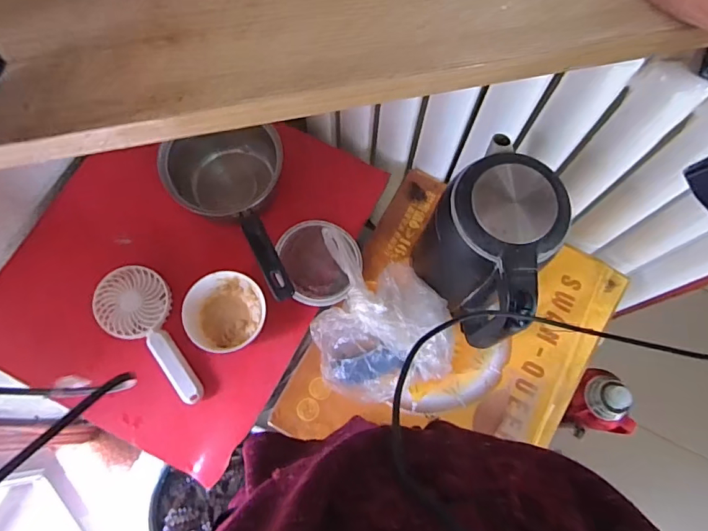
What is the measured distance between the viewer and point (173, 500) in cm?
114.8

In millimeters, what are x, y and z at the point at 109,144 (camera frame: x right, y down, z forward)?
(-113, -56, 225)

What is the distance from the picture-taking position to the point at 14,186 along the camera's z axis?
28.71 inches

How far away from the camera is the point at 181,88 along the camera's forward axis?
0.734 ft

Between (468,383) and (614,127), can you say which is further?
(468,383)

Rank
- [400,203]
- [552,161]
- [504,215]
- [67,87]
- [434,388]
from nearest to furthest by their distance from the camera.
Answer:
[67,87] < [504,215] < [552,161] < [434,388] < [400,203]

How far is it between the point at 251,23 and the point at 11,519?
1.459 metres

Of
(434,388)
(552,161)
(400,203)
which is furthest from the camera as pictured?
(400,203)

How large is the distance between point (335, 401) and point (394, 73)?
0.547 meters

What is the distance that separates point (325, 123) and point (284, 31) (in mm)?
639

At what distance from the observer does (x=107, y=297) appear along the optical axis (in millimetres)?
690

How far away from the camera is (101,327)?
67.4 cm

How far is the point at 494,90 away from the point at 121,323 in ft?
1.934

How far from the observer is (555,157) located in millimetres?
621

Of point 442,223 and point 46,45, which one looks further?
point 442,223

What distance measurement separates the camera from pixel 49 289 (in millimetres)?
688

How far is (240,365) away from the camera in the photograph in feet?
2.299

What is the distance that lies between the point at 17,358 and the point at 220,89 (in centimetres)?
63.4

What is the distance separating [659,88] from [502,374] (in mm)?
415

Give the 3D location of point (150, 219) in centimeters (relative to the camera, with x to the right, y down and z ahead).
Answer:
(-32.4, -7.3, 77.2)

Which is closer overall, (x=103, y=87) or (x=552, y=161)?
(x=103, y=87)

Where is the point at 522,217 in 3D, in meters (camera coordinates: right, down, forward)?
(0.179, -0.051, 0.516)

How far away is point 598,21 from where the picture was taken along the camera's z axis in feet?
0.776
